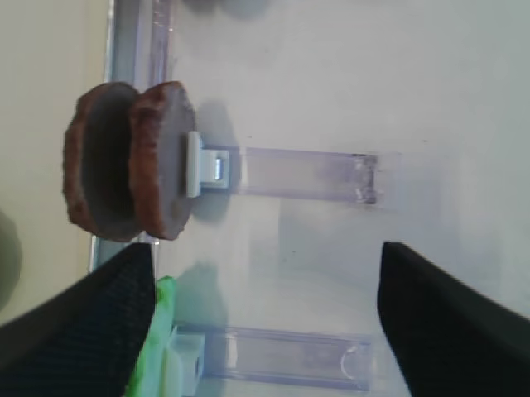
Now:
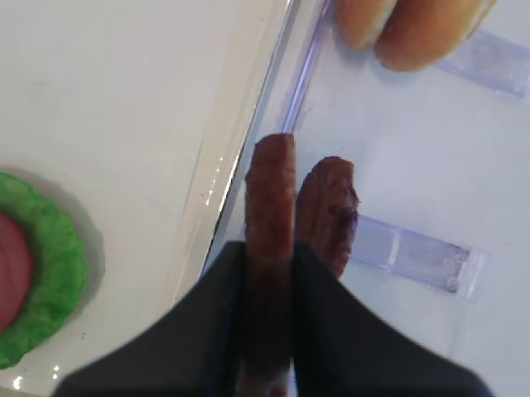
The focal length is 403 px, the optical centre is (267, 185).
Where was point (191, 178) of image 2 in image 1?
hidden
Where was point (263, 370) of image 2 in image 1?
moved
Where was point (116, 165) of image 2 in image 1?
[10, 157]
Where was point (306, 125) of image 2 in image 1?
[176, 79]
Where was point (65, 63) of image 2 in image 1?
out of view
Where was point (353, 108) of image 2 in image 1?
[216, 53]
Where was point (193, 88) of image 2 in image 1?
[63, 72]
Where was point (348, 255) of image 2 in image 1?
[156, 153]
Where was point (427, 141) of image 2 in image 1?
[299, 65]
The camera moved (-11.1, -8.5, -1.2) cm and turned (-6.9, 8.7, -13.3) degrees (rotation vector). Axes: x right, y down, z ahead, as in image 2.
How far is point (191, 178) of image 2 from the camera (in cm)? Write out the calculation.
Same point in image 1: hidden, so can't triangulate
Estimated depth ≈ 27.0 cm
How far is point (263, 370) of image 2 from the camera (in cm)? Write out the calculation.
Same point in image 1: it moved, so can't triangulate
Estimated depth ≈ 10.5 cm
